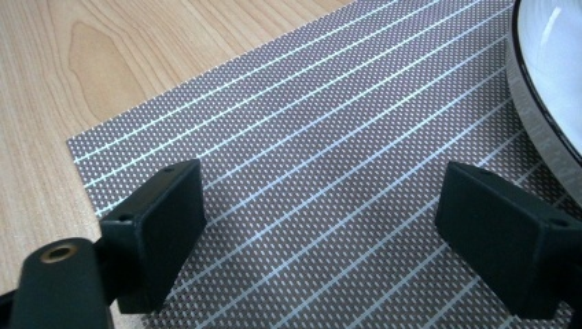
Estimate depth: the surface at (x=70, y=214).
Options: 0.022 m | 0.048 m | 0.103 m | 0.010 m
0.103 m
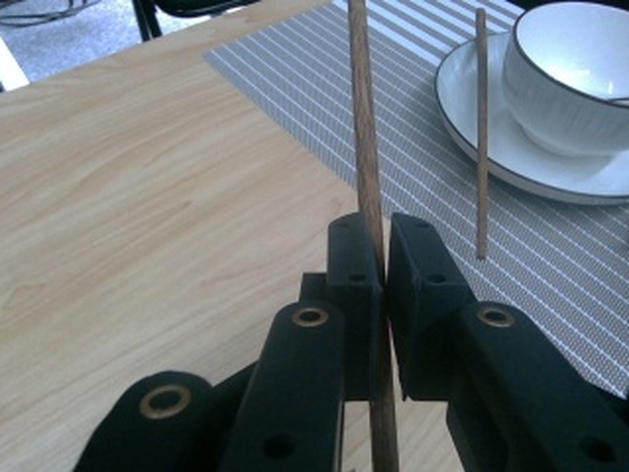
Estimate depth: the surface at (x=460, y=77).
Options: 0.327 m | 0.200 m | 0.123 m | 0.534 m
0.327 m
